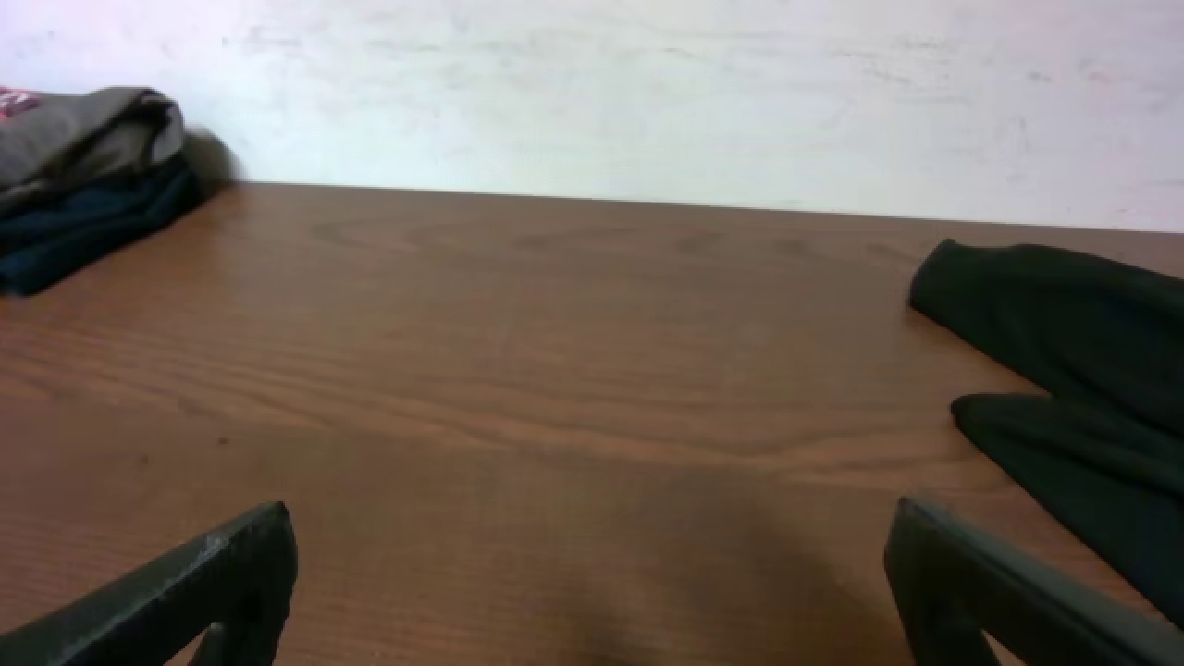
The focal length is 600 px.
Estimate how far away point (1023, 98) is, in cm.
49.9
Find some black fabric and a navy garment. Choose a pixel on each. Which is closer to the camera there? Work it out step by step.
Black fabric: at (1070, 315), depth ≈ 39.5 cm
Navy garment: at (67, 232), depth ≈ 47.7 cm
Comparison: 39.5 < 47.7
Closer to the camera: black fabric
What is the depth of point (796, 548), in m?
0.272
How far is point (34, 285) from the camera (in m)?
0.454
